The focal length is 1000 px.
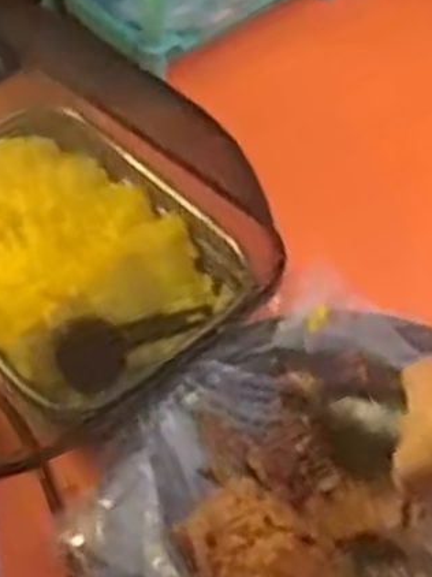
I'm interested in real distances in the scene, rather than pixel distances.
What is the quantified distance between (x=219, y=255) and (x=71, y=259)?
5.03 inches

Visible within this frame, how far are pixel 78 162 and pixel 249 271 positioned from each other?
189 mm

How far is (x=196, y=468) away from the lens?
0.717 metres

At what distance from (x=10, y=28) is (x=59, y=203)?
0.256m

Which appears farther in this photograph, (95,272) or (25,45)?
(25,45)

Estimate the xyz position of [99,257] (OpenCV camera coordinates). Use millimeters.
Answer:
(-98, -26, 840)

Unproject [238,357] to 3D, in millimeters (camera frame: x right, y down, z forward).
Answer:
(16, 50, 754)

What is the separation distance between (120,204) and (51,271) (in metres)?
0.103

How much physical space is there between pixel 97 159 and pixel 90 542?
0.350 m

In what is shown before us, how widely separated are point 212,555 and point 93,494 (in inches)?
3.44

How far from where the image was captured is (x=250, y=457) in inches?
28.83

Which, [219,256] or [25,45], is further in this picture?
[25,45]

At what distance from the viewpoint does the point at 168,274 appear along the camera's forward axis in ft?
2.760

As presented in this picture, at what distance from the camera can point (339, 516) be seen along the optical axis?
2.253 feet

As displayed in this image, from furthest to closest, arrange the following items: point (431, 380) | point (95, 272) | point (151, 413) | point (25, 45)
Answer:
1. point (25, 45)
2. point (95, 272)
3. point (151, 413)
4. point (431, 380)

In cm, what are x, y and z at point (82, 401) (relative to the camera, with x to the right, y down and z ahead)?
(-10.3, 8.6, 79.0)

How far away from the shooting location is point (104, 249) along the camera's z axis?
33.20 inches

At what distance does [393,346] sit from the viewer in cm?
76.4

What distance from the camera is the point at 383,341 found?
30.03 inches

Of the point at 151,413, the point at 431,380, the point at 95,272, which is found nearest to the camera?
the point at 431,380

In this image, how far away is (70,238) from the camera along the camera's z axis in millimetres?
843

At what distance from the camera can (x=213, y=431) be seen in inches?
28.85

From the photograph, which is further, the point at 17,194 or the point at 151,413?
the point at 17,194
